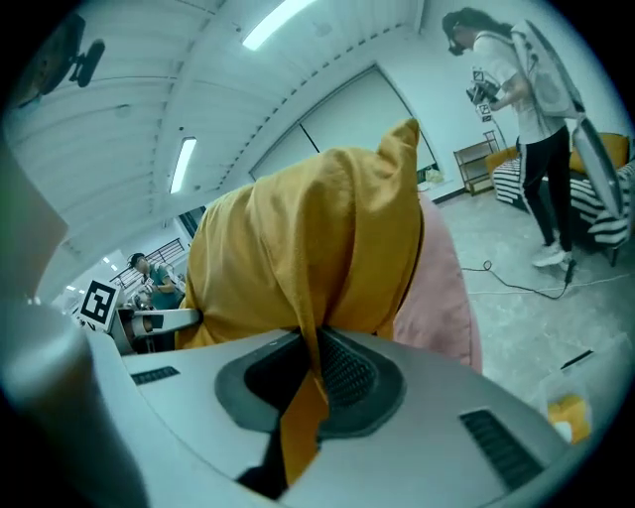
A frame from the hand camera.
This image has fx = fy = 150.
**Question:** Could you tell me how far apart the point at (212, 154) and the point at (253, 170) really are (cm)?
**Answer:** 114.7 cm

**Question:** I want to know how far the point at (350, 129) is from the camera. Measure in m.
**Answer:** 2.186 m

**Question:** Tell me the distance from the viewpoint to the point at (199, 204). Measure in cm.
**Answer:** 342.2 cm

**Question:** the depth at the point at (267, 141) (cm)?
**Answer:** 266.3 cm

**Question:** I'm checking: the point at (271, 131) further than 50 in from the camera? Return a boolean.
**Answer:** true

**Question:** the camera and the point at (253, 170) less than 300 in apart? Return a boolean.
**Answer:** true

